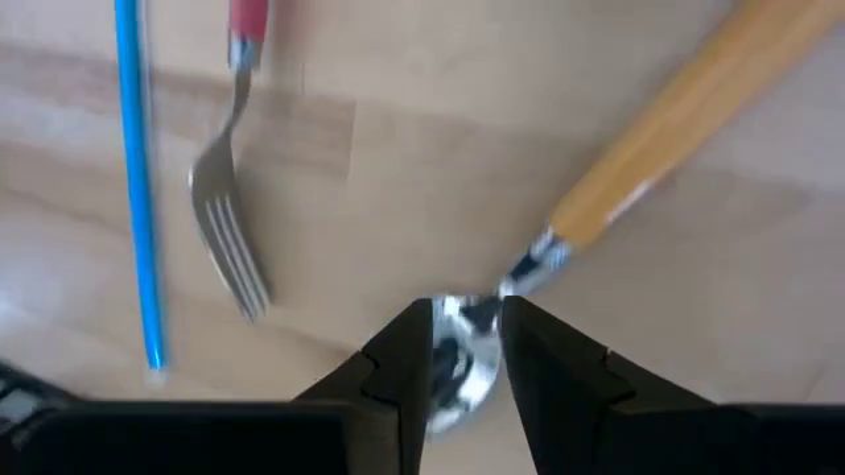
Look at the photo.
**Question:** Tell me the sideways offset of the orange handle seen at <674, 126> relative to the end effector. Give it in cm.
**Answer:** right by 5.5cm

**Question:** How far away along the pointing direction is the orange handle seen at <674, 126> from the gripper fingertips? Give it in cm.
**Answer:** approx. 2.0cm

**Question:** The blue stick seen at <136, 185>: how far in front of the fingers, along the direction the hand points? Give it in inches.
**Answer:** approx. 3.1in

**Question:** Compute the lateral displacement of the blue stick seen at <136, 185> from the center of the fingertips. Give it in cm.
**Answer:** left by 13.3cm

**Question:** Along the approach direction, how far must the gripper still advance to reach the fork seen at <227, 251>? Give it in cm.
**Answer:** approx. 5.8cm

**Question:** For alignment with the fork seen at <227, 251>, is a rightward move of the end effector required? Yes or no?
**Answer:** no

